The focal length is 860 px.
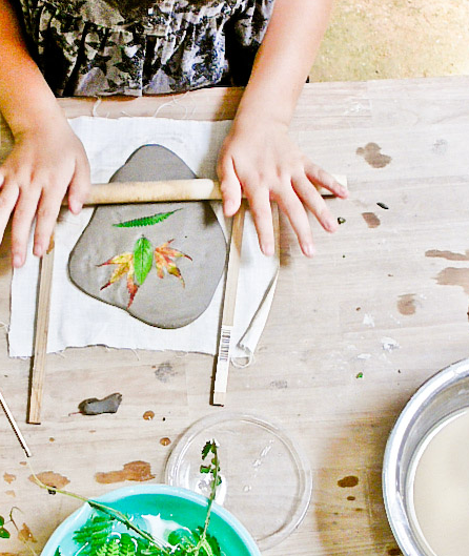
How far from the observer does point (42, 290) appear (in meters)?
0.77

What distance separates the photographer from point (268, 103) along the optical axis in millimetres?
843

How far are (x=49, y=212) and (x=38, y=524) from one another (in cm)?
27

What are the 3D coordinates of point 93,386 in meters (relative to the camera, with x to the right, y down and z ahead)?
(-0.12, 0.09, 0.75)

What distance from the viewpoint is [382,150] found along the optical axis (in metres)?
0.85

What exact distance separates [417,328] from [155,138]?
31 cm

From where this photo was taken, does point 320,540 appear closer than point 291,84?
Yes

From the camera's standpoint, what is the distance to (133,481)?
72cm

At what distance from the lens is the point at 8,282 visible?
0.78 m

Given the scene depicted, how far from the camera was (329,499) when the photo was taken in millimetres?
732

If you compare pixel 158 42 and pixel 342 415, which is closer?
pixel 342 415

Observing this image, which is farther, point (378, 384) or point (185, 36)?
point (185, 36)

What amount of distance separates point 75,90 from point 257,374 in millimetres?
450

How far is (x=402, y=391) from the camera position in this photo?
0.77m

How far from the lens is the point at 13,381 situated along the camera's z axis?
2.44 ft

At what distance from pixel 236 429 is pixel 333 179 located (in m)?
0.25

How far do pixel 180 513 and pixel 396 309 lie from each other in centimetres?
27

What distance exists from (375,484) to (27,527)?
291 millimetres

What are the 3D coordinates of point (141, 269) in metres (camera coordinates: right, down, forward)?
(-0.09, -0.01, 0.79)

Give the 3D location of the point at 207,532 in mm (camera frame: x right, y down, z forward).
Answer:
(-22, 199, 684)

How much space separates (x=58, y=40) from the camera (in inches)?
37.0
